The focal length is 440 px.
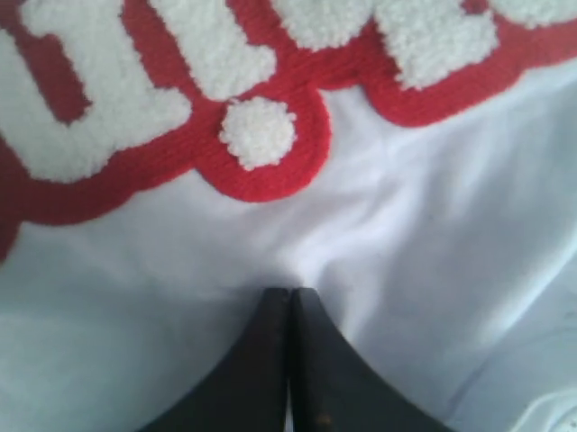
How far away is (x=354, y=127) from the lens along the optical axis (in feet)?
0.383

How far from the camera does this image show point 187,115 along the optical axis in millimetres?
111

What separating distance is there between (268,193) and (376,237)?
0.105 feet

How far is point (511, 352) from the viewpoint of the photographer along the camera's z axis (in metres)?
0.128

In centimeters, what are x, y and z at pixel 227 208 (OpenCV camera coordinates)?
(-1.5, 0.3, 11.6)

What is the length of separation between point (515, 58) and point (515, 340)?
8.0cm

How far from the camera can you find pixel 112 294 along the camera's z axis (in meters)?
0.114

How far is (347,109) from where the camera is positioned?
11.7 centimetres

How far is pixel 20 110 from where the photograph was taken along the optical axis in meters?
0.106

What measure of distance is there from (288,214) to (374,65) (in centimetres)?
4.5

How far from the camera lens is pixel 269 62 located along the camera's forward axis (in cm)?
11.3

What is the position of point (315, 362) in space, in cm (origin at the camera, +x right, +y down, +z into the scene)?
(0.5, 3.0, 8.1)

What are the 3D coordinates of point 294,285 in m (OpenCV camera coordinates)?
(0.002, 0.023, 0.119)

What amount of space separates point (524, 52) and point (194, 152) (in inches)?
3.65

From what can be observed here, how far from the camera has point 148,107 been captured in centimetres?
11.0

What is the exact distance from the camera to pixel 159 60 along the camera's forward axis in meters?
0.110

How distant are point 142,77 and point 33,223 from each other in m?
0.044

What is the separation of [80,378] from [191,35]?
0.297 feet
